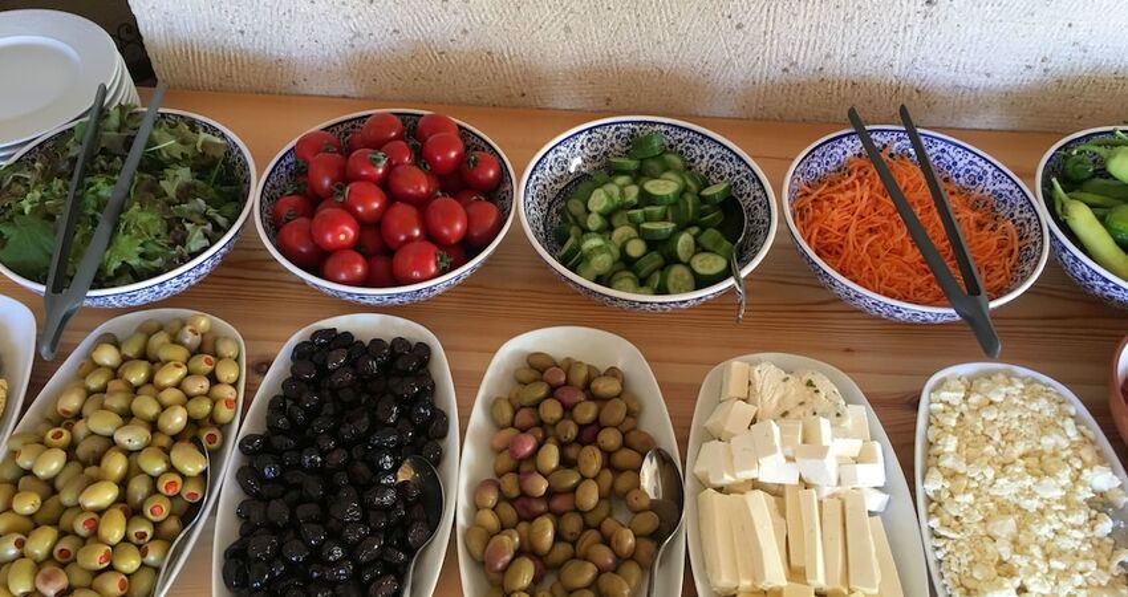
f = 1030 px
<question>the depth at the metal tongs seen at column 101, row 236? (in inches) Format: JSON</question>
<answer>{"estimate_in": 34.2}</answer>
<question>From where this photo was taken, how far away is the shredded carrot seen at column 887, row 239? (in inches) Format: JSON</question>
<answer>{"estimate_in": 37.8}</answer>
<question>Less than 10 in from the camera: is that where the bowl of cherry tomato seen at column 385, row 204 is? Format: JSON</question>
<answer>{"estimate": false}</answer>
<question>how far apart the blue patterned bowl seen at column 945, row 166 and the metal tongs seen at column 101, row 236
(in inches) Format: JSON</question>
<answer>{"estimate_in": 31.0}</answer>
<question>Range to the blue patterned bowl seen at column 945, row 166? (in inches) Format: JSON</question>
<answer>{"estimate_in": 40.3}</answer>
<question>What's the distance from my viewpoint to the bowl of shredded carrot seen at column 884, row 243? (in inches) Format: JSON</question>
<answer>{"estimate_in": 37.8}</answer>
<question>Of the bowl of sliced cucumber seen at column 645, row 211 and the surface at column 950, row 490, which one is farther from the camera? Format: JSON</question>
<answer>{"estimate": "bowl of sliced cucumber seen at column 645, row 211"}</answer>
